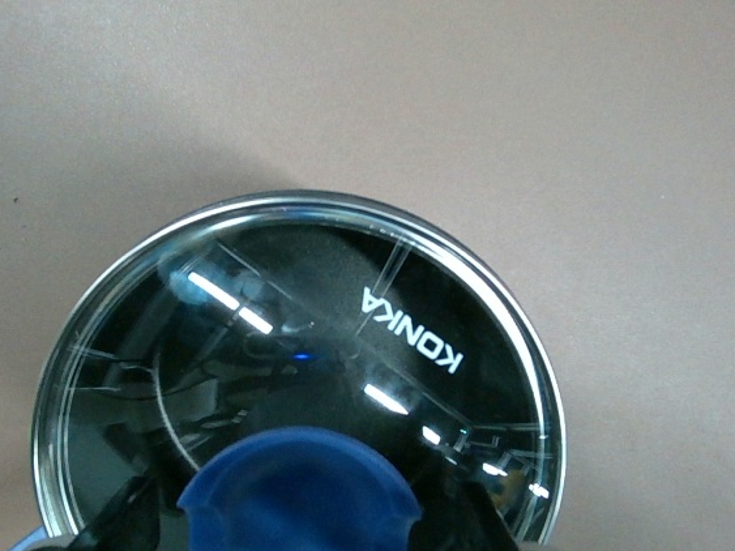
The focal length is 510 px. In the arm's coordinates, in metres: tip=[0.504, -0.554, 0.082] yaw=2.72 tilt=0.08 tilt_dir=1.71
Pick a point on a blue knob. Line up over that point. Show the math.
Blue knob: pixel (297, 522)
Going straight down, the gripper lands at: (307, 510)
Offset right in the picture ≈ -0.002 m
Offset up in the picture ≈ 0.017 m (measured parallel to the ground, though from here the point appears below the landing spot)
Picture right, in the arm's axes = (cos(yaw), sin(yaw)) = (cos(2.72), sin(2.72)) = (-0.912, 0.409)
Picture up, in the arm's axes = (-sin(yaw), cos(yaw)) = (-0.409, -0.912)
Move = offset right × picture right + offset up × picture up = -0.002 × (-0.912, 0.409) + 0.017 × (-0.409, -0.912) = (-0.005, -0.016) m
Target = tip + move = (0.504, -0.554) + (-0.005, -0.016) = (0.499, -0.570) m
Distance to move = √((-0.005)² + (-0.016)²) = 0.017 m
Lined up to begin with (within 0.02 m)? 0.017 < 0.02, so yes
